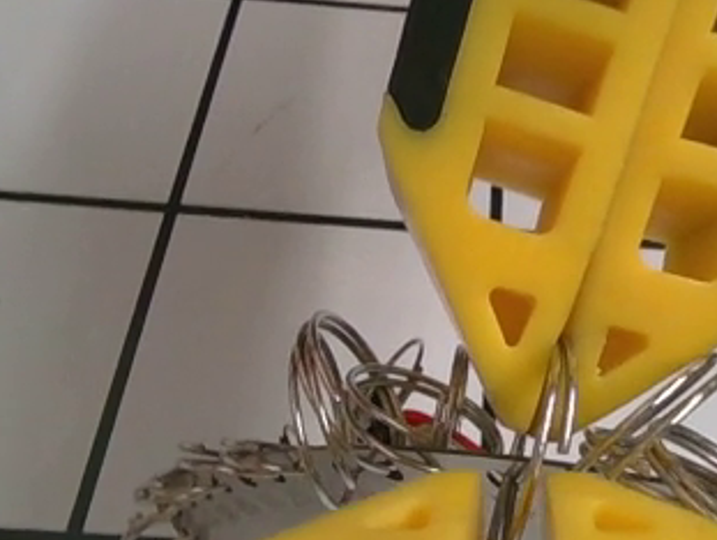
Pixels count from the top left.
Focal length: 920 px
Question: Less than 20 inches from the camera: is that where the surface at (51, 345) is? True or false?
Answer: true

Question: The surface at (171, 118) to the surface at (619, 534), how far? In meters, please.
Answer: 0.260 meters

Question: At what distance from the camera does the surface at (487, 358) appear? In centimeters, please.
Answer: Depth: 10.0 centimeters.

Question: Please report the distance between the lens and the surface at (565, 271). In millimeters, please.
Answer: Roughly 95 millimeters from the viewpoint.

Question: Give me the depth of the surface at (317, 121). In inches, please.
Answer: That's 12.2 inches.

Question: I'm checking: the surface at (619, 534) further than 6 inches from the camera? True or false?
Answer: false

